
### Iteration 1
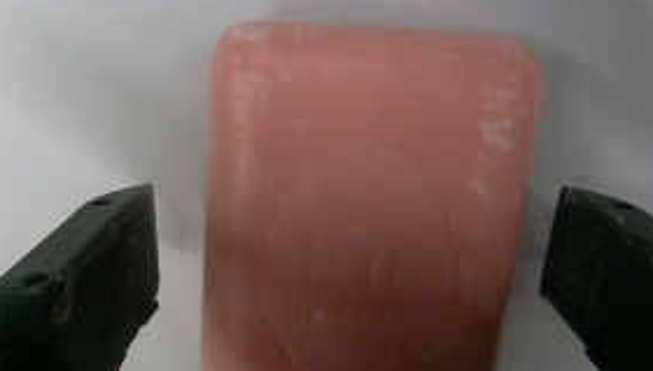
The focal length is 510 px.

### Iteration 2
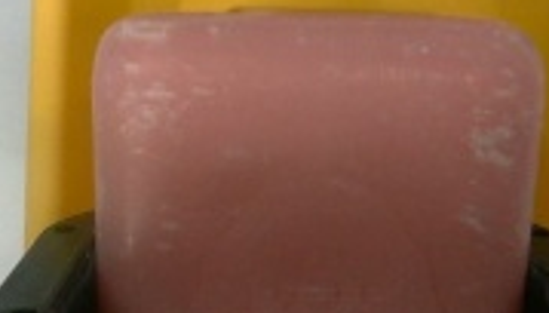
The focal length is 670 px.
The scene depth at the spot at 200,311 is seven centimetres.
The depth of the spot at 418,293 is seven centimetres.
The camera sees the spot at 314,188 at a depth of seven centimetres.
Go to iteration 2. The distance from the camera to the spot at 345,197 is seven centimetres.
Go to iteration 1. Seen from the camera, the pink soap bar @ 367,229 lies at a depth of eight centimetres.
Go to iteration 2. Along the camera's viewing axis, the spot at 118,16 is twelve centimetres out.
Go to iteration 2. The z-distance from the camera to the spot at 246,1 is thirteen centimetres.
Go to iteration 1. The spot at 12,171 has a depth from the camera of eleven centimetres.
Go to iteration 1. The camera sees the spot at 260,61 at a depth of eight centimetres.
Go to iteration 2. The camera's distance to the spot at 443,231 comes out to seven centimetres.
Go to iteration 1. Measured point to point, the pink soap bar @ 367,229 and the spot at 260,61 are three centimetres apart.
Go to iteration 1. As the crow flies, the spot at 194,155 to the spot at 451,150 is six centimetres.
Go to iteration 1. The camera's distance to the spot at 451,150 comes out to eight centimetres.
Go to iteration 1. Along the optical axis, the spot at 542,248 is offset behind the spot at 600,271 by three centimetres.
